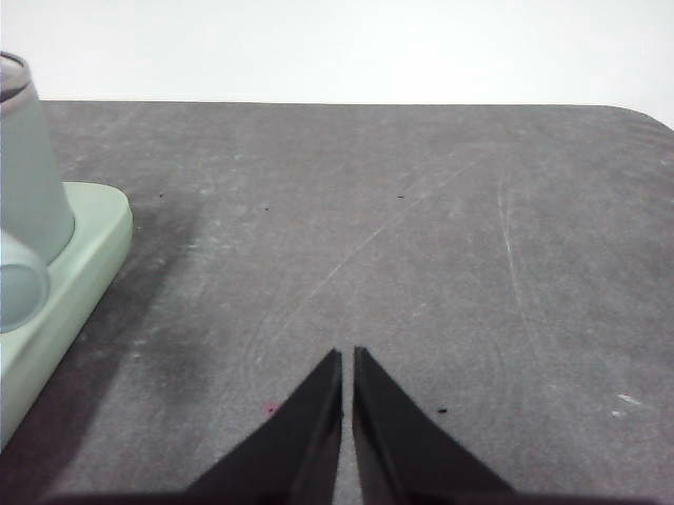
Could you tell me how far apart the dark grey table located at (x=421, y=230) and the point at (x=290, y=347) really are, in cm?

approximately 16.8 centimeters

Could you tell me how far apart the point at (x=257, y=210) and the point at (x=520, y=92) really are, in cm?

approximately 45.3 centimeters

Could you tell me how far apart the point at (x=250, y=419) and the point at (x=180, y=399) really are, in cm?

approximately 4.0 centimeters

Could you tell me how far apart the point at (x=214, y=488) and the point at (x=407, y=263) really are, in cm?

approximately 29.9 centimeters

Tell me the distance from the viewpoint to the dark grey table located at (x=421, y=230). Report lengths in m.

approximately 0.398 meters

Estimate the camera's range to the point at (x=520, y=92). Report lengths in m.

approximately 0.673 meters

